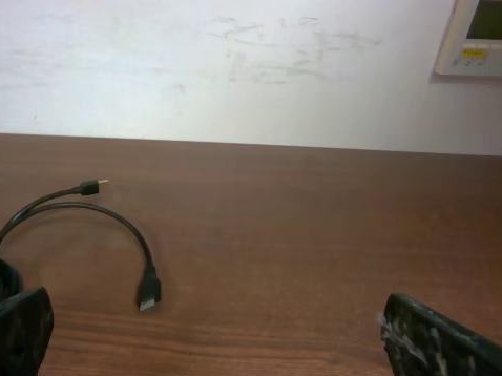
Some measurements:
(1) What is the projected distance from the fingertips to the smaller gold-tipped plug along the approach direction? Give it in mm.
Solution: 339 mm
(2) Relative to the gripper, how far over to the left or right is the smaller gold-tipped plug? Give it in mm.
Solution: 169 mm left
